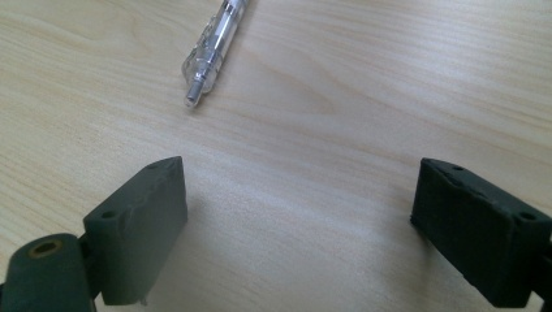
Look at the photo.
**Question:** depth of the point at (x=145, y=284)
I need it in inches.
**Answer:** Depth: 2.6 inches.

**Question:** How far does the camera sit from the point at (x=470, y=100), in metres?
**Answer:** It's 0.128 metres away.

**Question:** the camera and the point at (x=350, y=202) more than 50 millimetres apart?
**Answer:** Yes

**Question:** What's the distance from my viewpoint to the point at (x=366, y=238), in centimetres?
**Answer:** 9.9 centimetres, roughly.

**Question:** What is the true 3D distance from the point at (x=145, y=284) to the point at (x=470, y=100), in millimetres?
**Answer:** The distance is about 145 millimetres.

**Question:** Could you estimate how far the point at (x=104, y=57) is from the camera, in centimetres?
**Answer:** Estimated at 14.1 centimetres.

